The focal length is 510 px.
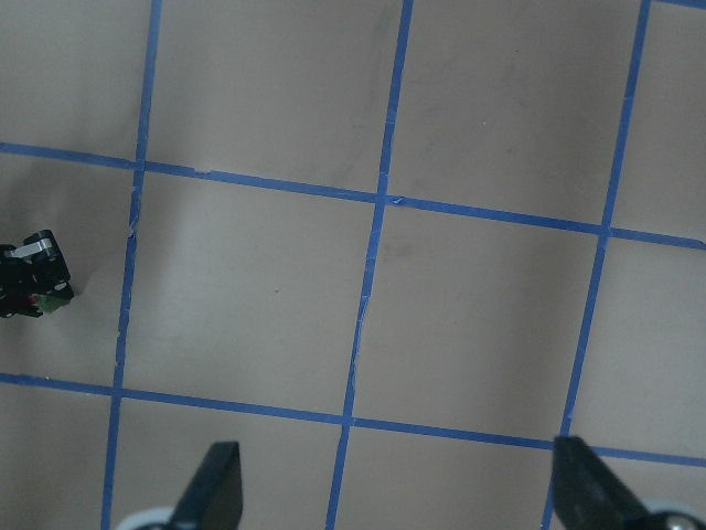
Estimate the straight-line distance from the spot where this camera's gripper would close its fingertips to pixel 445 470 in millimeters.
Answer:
446

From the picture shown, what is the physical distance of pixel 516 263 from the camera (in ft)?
1.760

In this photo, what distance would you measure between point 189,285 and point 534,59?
417mm

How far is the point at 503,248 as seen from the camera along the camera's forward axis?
0.534 meters

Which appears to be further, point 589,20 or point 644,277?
point 644,277

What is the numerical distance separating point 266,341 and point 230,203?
148 mm

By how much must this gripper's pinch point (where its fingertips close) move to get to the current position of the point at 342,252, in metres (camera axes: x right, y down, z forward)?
(-0.025, -0.073, 0.369)

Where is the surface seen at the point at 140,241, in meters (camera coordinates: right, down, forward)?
(-0.218, -0.026, 0.522)

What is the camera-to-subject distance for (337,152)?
0.516 m

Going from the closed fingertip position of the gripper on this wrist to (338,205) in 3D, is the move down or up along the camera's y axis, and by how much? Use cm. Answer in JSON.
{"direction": "up", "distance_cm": 12.0}

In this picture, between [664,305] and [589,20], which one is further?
[664,305]

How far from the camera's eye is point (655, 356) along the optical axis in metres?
0.554

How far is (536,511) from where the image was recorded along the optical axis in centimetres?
57.4

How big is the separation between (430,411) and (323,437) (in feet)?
0.392

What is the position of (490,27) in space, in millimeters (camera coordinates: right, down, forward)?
(134, -237, 505)

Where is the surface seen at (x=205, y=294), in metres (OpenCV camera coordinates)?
(-0.154, 0.028, 0.531)

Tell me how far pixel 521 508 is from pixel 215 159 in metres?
0.502

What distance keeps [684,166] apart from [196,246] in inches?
20.05

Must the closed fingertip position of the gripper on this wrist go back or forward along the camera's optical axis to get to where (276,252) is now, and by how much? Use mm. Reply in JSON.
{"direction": "forward", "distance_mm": 367}

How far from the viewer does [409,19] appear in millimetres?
502

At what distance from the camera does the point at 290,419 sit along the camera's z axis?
55.1cm

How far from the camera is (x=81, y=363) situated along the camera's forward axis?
53.7cm

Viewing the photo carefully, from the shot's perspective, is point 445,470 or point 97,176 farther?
point 445,470

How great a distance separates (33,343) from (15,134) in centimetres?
21.4

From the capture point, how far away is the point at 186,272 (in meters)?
0.527
